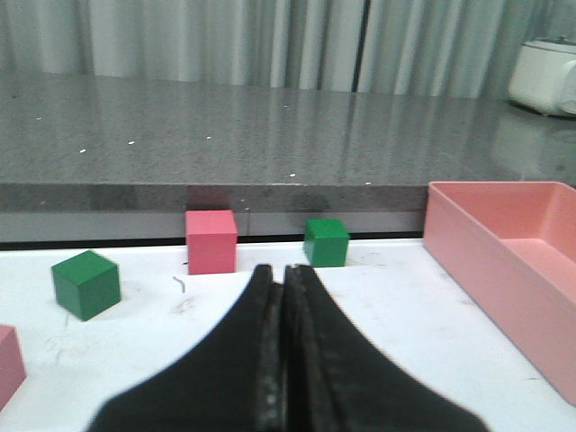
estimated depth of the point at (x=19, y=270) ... 52.5 centimetres
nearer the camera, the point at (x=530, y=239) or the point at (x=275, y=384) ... the point at (x=275, y=384)
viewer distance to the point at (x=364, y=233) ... 67.4 centimetres
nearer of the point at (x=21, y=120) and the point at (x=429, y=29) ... the point at (x=21, y=120)
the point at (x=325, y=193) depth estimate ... 61.8 centimetres
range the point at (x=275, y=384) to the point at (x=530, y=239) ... 75.9 centimetres
